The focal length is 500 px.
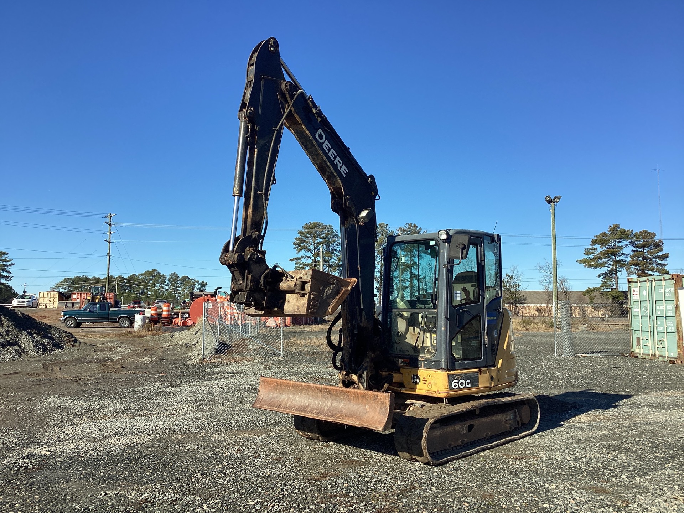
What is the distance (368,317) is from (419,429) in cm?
162

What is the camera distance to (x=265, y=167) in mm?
5672

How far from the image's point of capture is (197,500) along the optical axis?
15.3ft

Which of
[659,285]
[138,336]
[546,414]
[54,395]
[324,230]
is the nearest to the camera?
[546,414]

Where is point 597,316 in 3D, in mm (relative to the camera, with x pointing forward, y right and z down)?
(36938, 18794, 4394)

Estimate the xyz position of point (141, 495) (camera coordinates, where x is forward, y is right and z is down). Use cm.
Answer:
(482, -192, 230)

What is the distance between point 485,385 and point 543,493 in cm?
205

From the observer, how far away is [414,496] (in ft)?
15.7

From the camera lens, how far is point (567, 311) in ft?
55.5

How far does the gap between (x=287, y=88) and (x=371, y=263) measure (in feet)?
8.24

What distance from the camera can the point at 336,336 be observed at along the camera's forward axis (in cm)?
2286

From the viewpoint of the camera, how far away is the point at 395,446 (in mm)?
5941

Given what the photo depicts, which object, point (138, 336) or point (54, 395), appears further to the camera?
point (138, 336)

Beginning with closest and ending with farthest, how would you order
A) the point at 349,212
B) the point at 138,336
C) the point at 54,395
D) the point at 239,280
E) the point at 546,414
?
1. the point at 239,280
2. the point at 349,212
3. the point at 546,414
4. the point at 54,395
5. the point at 138,336

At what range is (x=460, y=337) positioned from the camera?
21.9 feet

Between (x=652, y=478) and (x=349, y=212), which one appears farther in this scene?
(x=349, y=212)

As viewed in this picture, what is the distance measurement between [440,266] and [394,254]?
965mm

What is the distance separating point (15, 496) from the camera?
15.7ft

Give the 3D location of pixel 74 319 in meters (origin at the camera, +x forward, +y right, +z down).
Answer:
(32.84, -17.50, 4.09)

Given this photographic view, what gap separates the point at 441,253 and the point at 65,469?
16.9ft

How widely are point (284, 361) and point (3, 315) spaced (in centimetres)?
1200

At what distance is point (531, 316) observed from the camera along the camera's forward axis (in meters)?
42.1

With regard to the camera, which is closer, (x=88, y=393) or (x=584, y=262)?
(x=88, y=393)
